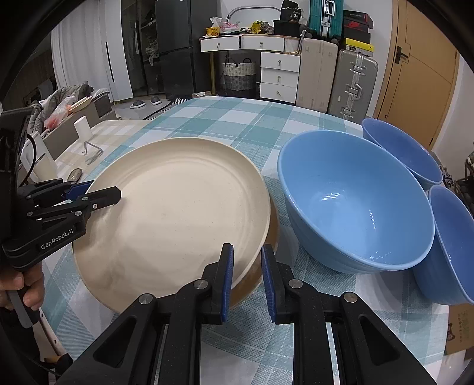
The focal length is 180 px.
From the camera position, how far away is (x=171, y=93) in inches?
77.52

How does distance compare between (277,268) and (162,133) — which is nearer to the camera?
(277,268)

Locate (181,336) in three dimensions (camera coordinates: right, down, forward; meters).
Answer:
(-0.021, 0.044, 0.046)

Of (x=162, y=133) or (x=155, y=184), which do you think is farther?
(x=162, y=133)

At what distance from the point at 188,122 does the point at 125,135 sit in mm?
371

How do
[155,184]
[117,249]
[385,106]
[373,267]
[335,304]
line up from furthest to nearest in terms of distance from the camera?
[385,106]
[155,184]
[117,249]
[373,267]
[335,304]

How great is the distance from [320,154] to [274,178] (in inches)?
3.42

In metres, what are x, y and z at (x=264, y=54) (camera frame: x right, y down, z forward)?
(0.176, -1.415, 1.270)

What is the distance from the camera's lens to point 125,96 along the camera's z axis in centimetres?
230.9

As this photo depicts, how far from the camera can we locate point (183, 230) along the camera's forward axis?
0.178 m

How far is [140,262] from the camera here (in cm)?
15.3

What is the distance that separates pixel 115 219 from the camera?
164mm

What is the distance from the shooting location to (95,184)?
6.28 inches

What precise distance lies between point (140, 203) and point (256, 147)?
0.747ft

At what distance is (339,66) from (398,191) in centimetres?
160.6

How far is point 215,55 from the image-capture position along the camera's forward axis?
1.547 m

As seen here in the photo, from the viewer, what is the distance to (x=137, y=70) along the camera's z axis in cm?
188.1

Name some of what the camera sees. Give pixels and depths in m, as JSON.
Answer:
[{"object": "cream plate", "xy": [178, 219], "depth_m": 0.183}]
